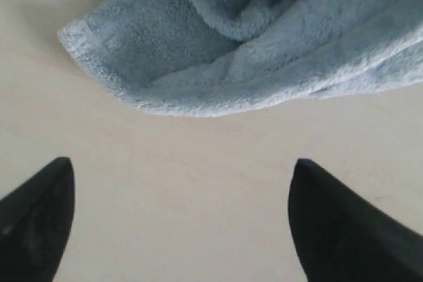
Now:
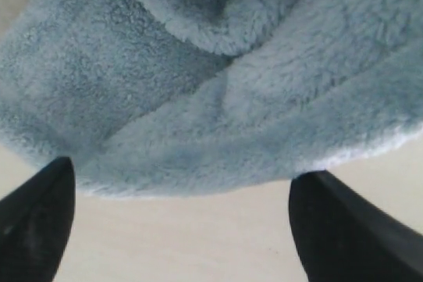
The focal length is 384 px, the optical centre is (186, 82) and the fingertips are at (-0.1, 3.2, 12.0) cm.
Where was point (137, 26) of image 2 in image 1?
[183, 15]
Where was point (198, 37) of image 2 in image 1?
[222, 26]
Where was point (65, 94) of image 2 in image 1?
[129, 49]
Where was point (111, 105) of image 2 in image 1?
[156, 62]
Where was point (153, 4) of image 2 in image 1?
[198, 3]
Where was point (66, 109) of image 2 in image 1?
[128, 59]
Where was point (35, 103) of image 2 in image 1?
[110, 51]
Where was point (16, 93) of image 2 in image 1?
[100, 42]
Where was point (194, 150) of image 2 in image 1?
[206, 90]
